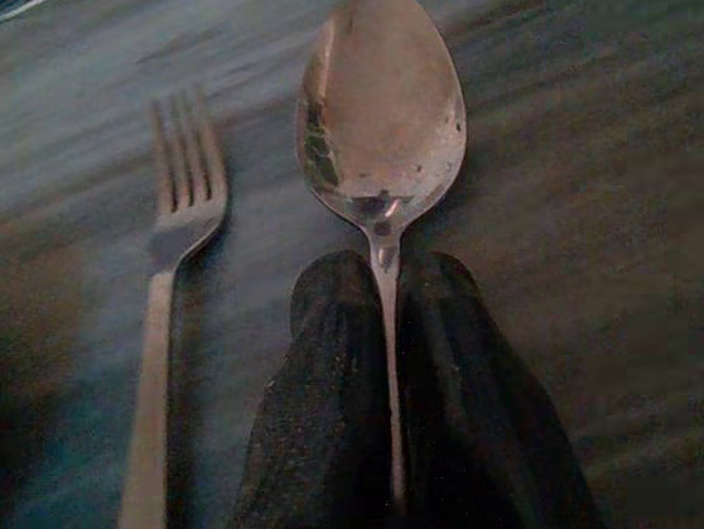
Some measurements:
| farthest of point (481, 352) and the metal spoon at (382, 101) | The metal spoon at (382, 101). |
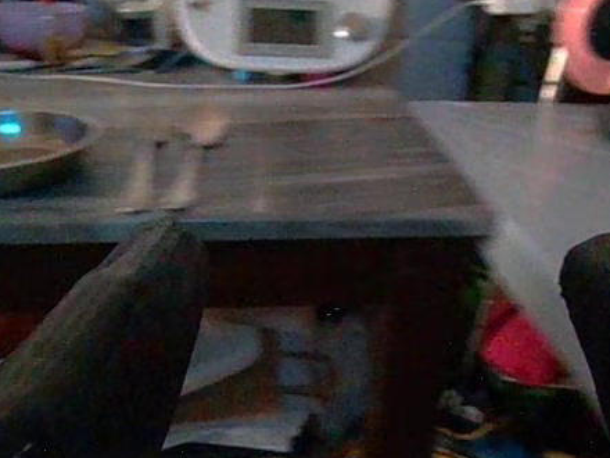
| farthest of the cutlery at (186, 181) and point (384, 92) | Point (384, 92). |
